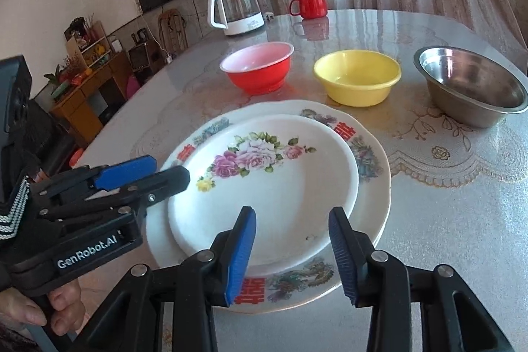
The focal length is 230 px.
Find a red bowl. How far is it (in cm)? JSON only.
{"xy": [260, 71], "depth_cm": 29.1}
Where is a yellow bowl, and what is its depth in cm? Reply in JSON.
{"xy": [357, 77], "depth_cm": 31.7}
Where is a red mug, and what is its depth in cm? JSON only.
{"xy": [310, 6], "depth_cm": 61.3}
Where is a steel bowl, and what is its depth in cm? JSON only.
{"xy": [473, 85], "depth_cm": 24.3}
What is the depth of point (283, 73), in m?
0.321
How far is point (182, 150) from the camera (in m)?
0.212
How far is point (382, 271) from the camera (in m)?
0.068
